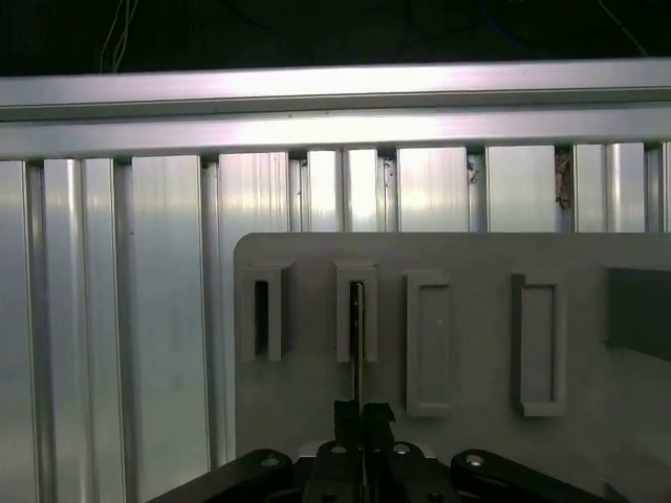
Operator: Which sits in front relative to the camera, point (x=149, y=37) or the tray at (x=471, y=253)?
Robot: the tray at (x=471, y=253)
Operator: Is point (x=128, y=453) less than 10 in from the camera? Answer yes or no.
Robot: yes
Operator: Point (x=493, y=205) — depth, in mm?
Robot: about 185 mm
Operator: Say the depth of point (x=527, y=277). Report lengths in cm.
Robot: about 16.8 cm
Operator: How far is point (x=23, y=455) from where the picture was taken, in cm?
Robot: about 18.9 cm
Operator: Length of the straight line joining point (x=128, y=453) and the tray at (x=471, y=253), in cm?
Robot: about 18.0 cm
